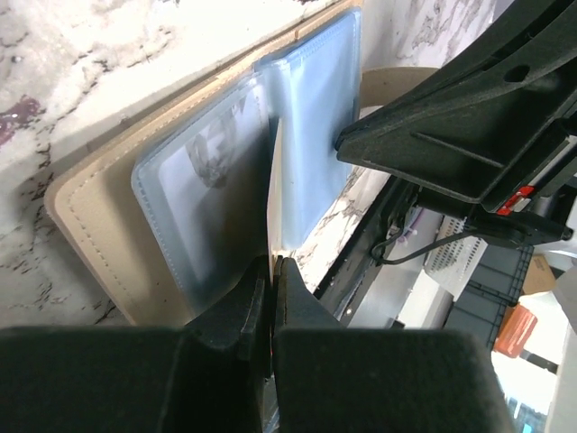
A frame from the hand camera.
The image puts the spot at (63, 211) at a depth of 7 cm.
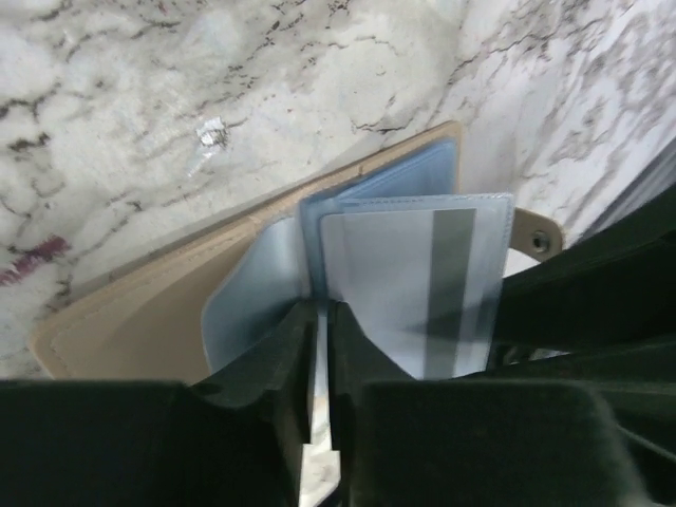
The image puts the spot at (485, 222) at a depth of 13 cm.
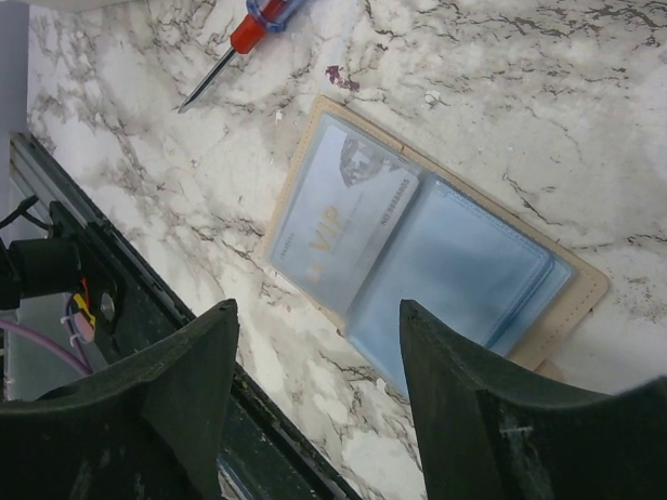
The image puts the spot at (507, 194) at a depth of 17 cm.
